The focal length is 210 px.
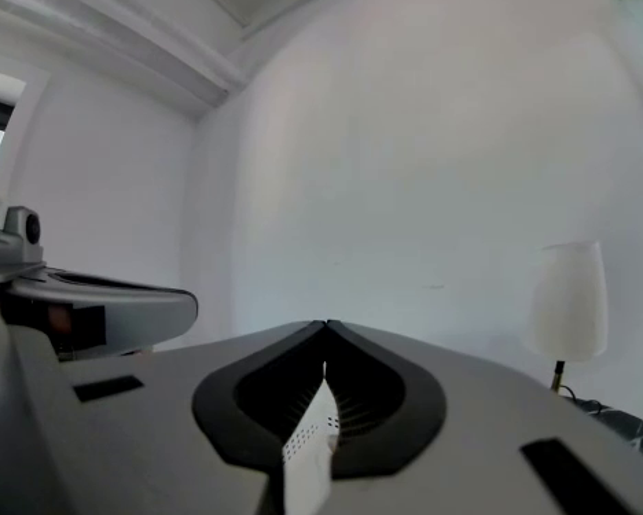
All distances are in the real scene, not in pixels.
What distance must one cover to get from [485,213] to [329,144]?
0.520 meters

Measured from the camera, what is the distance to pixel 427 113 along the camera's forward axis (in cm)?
46.7

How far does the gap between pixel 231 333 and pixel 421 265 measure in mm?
830

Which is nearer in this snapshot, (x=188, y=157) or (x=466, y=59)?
(x=466, y=59)

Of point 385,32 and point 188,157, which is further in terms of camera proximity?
point 188,157

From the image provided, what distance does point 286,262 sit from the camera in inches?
28.73

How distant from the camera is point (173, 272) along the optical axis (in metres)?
1.120

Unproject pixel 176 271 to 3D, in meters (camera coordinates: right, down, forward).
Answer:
(-0.874, 0.109, 1.138)

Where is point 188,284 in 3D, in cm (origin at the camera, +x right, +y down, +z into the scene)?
(-75.0, 17.6, 109.2)

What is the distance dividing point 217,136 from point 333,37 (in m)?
0.787

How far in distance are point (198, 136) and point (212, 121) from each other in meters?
0.157

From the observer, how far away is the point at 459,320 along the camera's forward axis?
0.466 meters

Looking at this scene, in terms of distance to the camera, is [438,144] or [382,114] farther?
[382,114]

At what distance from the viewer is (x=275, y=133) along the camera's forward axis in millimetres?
749

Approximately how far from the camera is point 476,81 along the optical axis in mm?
381

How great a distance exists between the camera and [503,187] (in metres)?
0.394

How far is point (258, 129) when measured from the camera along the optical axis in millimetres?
801

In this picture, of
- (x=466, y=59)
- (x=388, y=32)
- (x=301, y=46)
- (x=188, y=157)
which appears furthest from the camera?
(x=188, y=157)

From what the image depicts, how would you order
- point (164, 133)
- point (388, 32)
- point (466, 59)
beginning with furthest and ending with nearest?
point (164, 133)
point (388, 32)
point (466, 59)

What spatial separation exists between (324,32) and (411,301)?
1166mm

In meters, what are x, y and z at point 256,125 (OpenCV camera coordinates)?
(-0.309, -0.593, 0.811)

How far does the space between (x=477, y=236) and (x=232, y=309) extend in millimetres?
936

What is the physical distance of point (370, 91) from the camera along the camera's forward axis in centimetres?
54.5
